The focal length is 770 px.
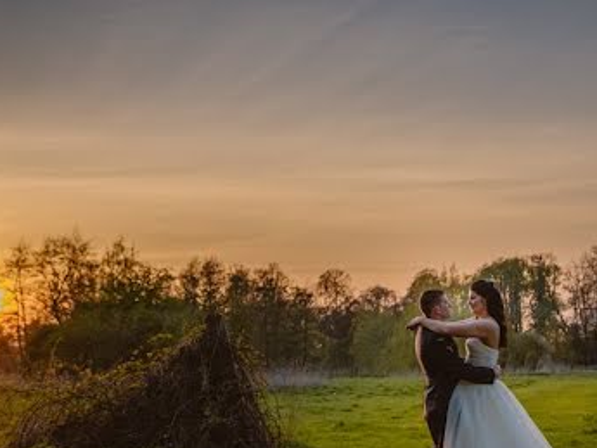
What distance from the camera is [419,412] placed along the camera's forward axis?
28.7 m

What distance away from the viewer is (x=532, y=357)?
68526mm

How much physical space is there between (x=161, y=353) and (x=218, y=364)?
113cm

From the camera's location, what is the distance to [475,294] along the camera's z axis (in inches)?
450

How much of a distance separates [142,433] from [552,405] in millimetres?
20315

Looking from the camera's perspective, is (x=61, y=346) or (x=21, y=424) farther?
(x=61, y=346)

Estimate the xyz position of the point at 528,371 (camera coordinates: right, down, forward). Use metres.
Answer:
(16.54, 10.88, 64.96)

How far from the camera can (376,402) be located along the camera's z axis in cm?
3377

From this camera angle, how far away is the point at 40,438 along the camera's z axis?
1326cm

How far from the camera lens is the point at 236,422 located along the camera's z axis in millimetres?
13038

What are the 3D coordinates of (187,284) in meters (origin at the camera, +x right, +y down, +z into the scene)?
(-10.56, 5.57, 71.54)

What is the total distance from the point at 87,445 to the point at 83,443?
0.08m

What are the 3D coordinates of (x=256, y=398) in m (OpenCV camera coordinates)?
(-0.82, 2.99, 13.77)

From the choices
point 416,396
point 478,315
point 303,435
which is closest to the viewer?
point 478,315

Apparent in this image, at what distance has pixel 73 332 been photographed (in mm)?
41056

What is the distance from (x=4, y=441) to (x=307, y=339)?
6580cm

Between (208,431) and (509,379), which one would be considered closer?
(208,431)

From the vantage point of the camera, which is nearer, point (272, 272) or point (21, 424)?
point (21, 424)

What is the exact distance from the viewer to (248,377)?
13.9 m

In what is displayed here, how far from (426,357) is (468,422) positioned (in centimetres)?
94

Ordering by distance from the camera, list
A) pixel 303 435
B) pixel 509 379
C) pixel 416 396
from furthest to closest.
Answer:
pixel 509 379 > pixel 416 396 > pixel 303 435

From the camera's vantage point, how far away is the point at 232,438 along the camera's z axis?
42.3ft

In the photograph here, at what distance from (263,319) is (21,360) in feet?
98.5
